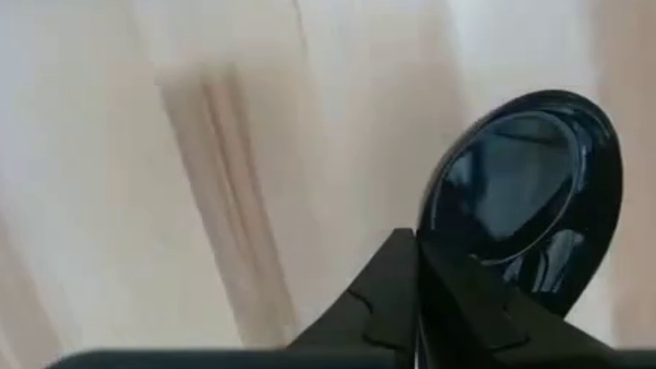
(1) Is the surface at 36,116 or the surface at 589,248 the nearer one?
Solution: The surface at 589,248
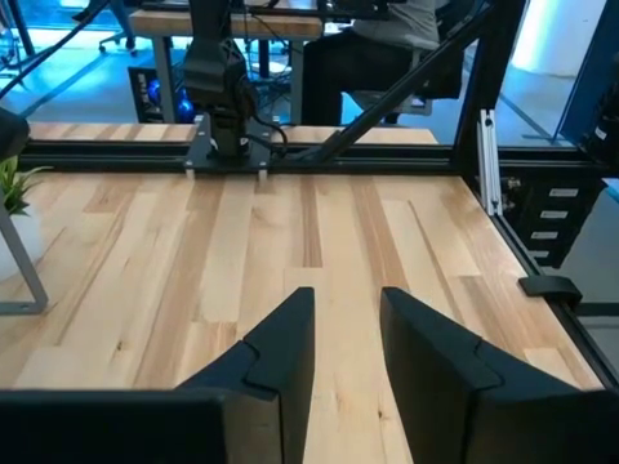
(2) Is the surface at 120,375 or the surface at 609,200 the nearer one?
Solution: The surface at 120,375
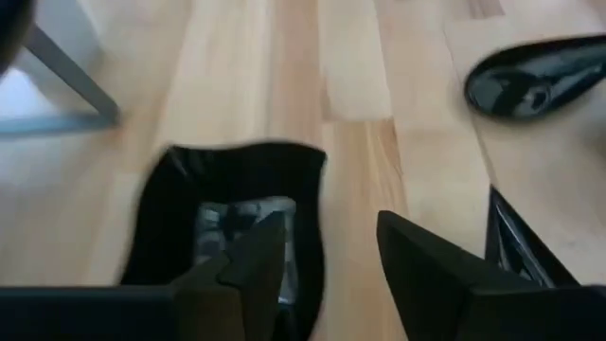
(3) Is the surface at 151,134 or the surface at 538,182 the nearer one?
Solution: The surface at 538,182
